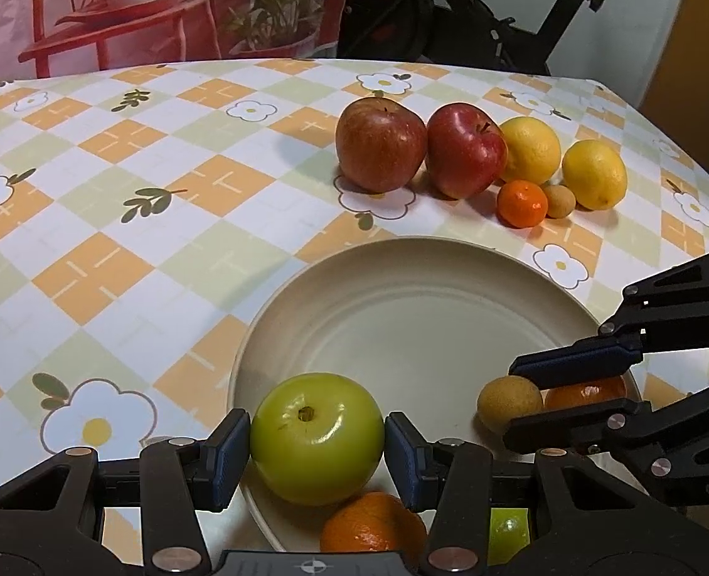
the exercise bike at <475, 5> camera distance: 40.3 inches
the green apple at <316, 437> range from camera: 5.4 inches
proximity winner the small mandarin at <522, 204> vs the cream plate at <387, 254>: the cream plate
pixel <124, 231> camera depth: 10.2 inches
farther from camera (pixel <316, 450> vs pixel <687, 135>): pixel <687, 135>
camera depth of pixel <53, 180>: 11.2 inches
pixel <182, 176> depth: 11.9 inches
